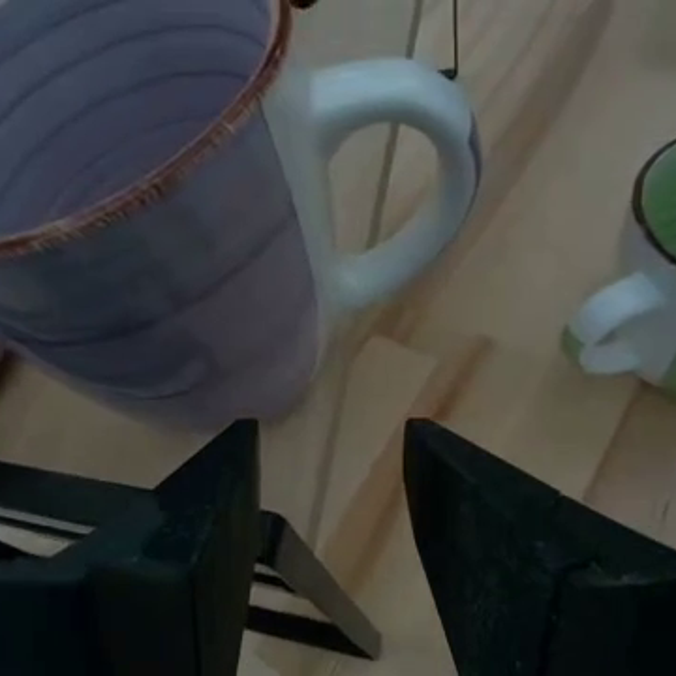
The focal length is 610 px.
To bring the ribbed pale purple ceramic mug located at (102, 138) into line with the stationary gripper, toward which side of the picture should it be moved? right
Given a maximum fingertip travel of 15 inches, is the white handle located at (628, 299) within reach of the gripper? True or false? true
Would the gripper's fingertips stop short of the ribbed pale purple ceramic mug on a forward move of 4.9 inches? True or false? false
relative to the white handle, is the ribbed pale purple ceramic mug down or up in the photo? up
